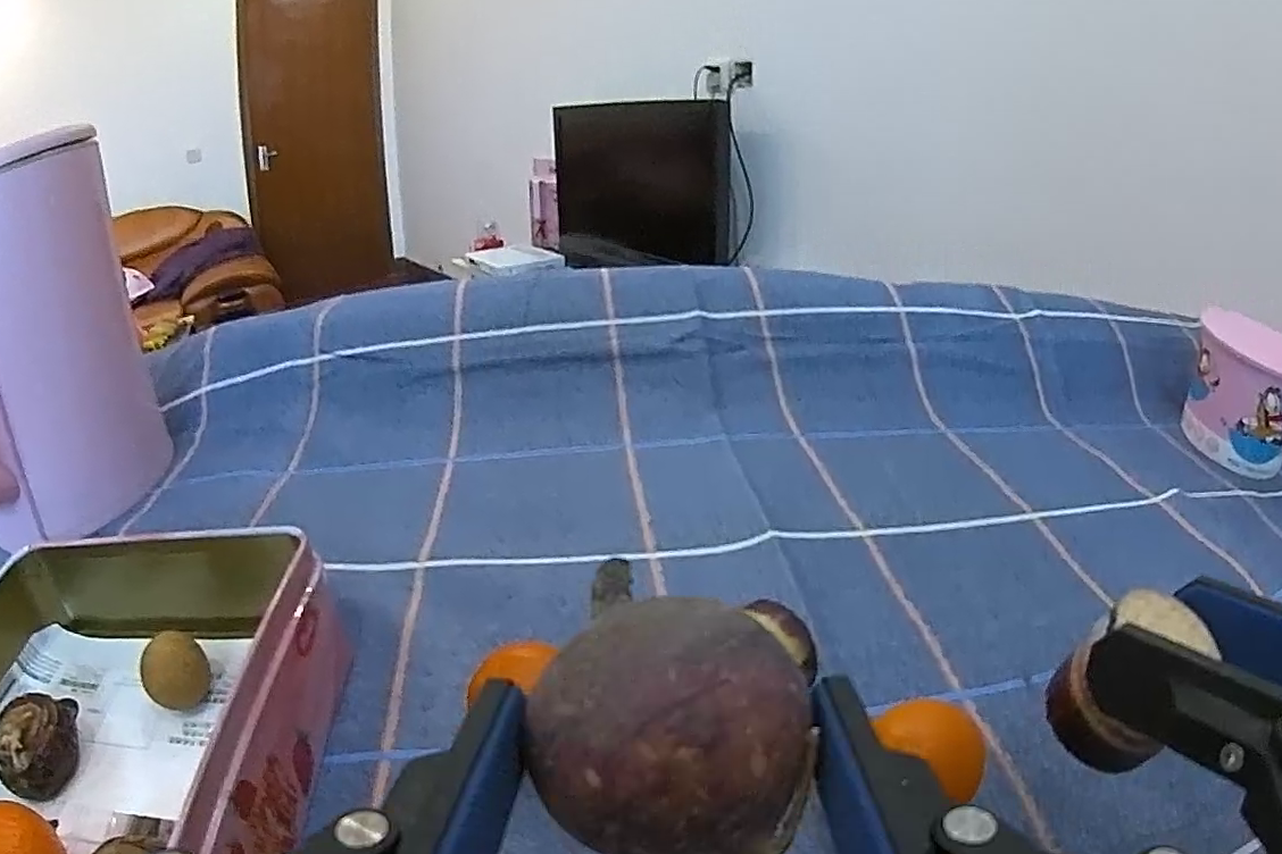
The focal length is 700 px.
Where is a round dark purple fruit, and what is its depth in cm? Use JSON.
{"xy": [673, 736], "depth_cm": 9.5}
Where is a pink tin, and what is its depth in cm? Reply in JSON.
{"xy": [294, 650], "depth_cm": 17.4}
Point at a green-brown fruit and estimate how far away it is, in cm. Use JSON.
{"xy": [174, 668], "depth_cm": 18.0}
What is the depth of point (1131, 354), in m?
0.407
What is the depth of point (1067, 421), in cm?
38.5
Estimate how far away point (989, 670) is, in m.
0.213
